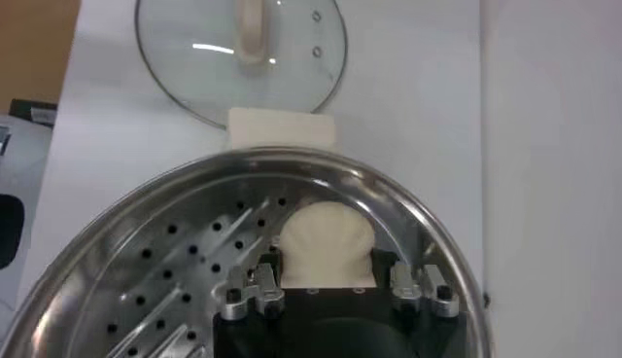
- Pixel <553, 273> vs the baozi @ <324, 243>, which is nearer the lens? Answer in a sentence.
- The baozi @ <324, 243> sits closer.
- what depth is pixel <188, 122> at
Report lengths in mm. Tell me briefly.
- 405 mm, roughly.
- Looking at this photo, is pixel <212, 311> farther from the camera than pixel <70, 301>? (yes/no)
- yes
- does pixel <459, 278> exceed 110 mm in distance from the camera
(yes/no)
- yes
